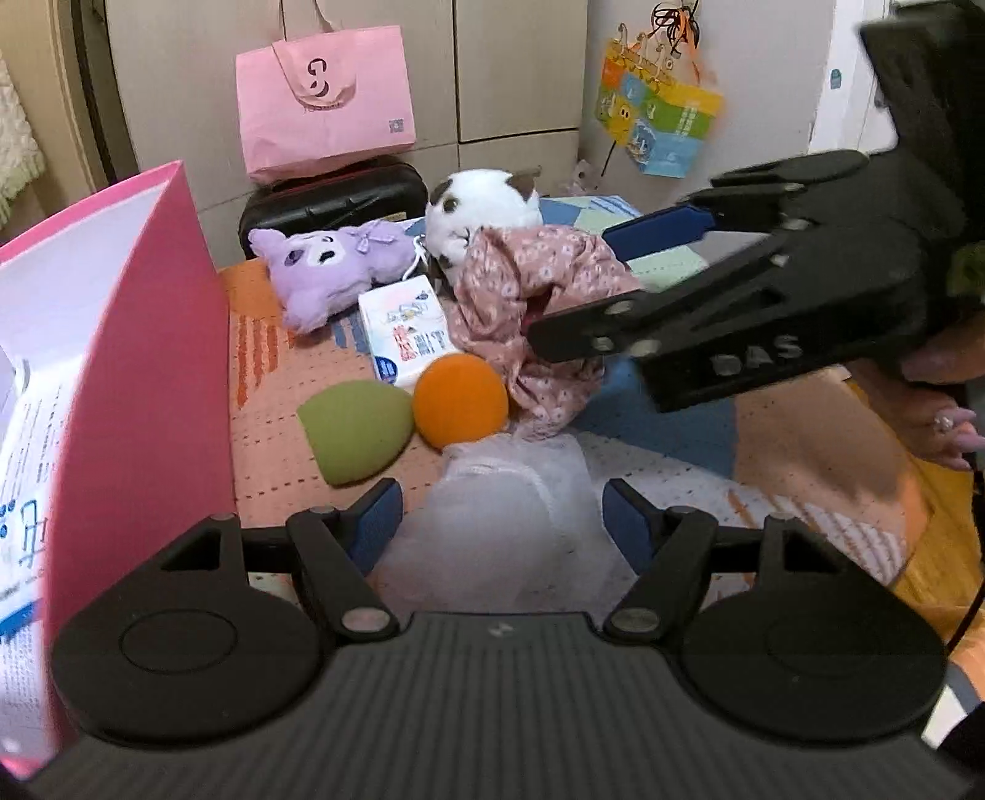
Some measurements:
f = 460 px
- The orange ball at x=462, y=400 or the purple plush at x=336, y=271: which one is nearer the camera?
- The orange ball.
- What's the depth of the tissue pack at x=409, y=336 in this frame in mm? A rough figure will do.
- 217 millimetres.
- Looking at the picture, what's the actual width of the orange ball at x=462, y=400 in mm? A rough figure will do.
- 37 millimetres.
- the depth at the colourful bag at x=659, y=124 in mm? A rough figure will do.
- 664 millimetres.
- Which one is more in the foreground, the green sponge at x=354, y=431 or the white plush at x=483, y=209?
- The green sponge.
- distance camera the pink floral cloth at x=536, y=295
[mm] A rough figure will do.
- 186 millimetres.
